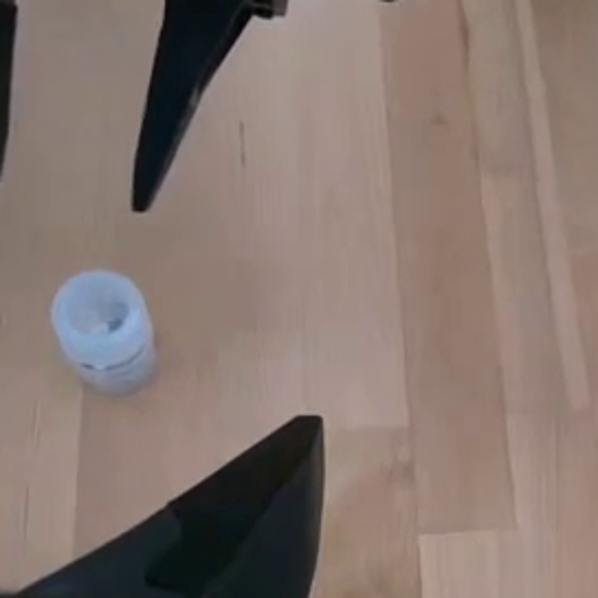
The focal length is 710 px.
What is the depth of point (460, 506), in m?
0.322
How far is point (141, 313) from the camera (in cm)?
25.5
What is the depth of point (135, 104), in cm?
34.1
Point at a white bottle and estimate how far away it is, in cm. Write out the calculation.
Pixel: (102, 324)
Endpoints: (63, 347), (148, 319)
Span in pixels = √((148 − 63)² + (347 − 319)²) = 89 px
Physical span ≈ 3.0 cm
Depth = focal length × physical span ÷ span in pixels = 710 × 3.0 ÷ 89 = 23.9 cm
